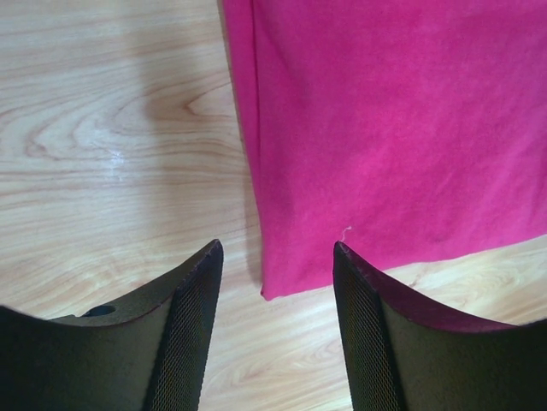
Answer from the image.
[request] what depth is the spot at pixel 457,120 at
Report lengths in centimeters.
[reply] Approx. 19.6 centimeters.
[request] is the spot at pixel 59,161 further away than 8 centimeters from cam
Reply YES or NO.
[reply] YES.
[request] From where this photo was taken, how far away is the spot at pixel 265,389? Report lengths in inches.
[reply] Approx. 10.5 inches.
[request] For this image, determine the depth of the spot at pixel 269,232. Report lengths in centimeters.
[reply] Approx. 19.3 centimeters.
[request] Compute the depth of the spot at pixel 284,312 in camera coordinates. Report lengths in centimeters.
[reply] Approx. 23.8 centimeters.
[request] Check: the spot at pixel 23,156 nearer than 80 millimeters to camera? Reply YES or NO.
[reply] NO.
